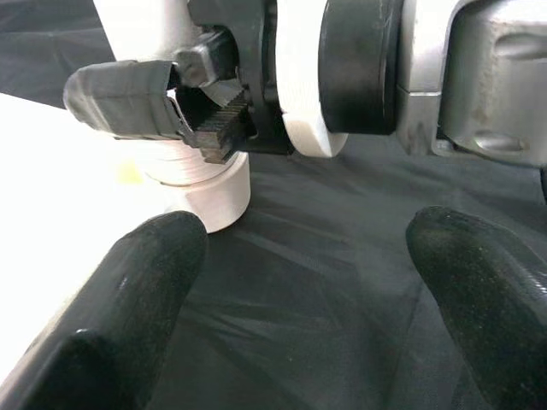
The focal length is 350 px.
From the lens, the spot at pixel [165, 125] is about 9.8cm away.
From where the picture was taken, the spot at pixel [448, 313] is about 7.8cm away.
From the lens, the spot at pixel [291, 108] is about 8.7cm away.
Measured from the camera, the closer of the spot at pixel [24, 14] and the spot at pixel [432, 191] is the spot at pixel [432, 191].
